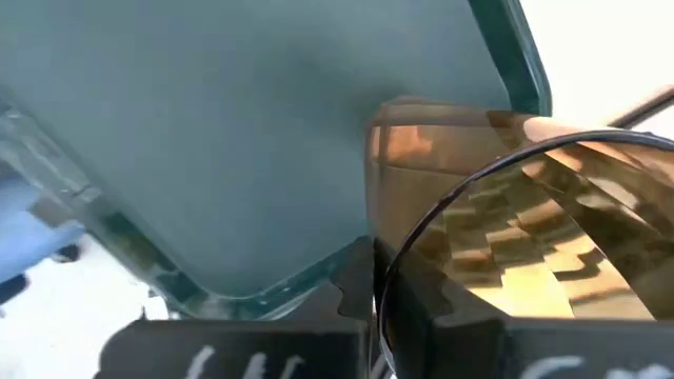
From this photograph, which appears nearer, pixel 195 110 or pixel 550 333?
pixel 550 333

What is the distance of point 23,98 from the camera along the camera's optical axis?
9.63 inches

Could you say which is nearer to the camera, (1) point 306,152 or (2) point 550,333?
(2) point 550,333

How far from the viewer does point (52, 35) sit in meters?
0.230

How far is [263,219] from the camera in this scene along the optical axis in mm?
292

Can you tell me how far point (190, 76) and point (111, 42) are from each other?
2.17 inches

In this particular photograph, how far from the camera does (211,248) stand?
0.302m

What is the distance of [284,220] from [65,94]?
0.186 metres

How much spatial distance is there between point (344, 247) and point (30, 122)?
10.29 inches

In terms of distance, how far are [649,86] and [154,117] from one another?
0.381 metres

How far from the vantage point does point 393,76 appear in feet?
0.821

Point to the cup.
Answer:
(495, 220)

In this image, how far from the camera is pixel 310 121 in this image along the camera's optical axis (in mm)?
261

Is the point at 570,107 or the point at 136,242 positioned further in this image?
the point at 136,242

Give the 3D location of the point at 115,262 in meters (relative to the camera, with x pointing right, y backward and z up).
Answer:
(-0.185, -0.282, -0.059)

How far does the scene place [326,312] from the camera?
60 mm

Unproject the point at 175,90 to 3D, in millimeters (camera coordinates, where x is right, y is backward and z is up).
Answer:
(-118, -247, 74)

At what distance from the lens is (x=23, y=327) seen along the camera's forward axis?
12.97 inches
